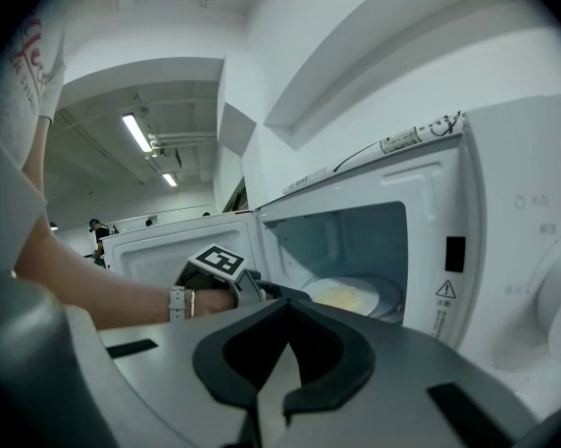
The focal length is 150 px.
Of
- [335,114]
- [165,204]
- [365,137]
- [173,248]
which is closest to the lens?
[173,248]

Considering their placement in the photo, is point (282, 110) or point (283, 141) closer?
point (282, 110)

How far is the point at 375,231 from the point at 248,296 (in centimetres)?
34.7

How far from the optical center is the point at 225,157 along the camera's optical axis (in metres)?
2.161

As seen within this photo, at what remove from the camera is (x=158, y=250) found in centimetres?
25.6

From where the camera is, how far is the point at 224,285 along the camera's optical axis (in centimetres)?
17.5

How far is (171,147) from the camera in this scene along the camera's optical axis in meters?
2.593

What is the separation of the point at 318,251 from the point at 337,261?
8.2cm

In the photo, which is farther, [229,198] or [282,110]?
[229,198]

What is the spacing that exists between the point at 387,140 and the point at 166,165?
5.025 meters

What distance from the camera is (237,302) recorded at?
0.474ft

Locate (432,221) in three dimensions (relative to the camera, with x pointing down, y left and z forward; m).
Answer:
(-0.003, -0.092, 0.064)

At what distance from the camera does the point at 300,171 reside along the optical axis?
74.1 cm

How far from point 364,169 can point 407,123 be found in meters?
0.384

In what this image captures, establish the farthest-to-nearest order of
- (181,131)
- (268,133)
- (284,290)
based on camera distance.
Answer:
(181,131) > (268,133) > (284,290)

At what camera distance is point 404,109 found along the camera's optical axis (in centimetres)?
26.0

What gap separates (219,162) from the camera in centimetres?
290.7

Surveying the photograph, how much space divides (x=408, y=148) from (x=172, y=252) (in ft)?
1.239

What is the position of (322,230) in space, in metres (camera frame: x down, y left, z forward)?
(0.020, -0.126, 0.435)

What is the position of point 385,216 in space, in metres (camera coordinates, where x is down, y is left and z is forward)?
(-0.021, -0.255, 0.310)

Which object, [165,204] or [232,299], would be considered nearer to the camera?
[232,299]

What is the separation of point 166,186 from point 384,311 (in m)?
6.131

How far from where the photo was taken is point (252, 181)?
34.19 inches
